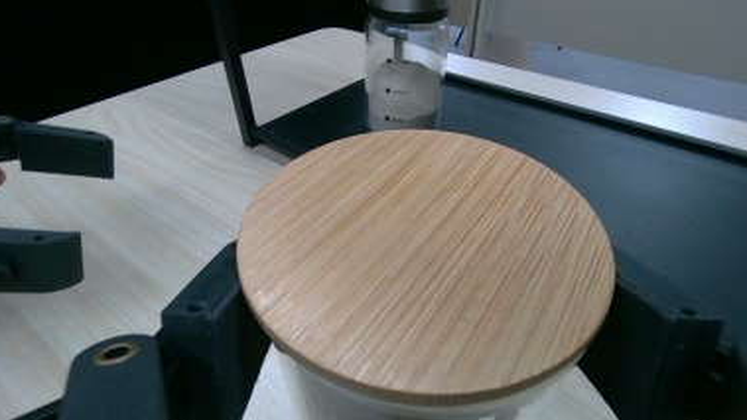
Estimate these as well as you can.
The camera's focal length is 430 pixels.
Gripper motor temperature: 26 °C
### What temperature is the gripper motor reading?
The gripper motor is reading 26 °C.

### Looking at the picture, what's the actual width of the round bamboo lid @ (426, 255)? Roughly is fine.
6 cm

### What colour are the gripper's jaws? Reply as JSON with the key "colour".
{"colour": "black"}

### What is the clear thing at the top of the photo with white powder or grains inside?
A glass shaker or grinder

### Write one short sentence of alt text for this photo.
A robot gripper holds a container with a round wooden lid above a light wood-grain table.

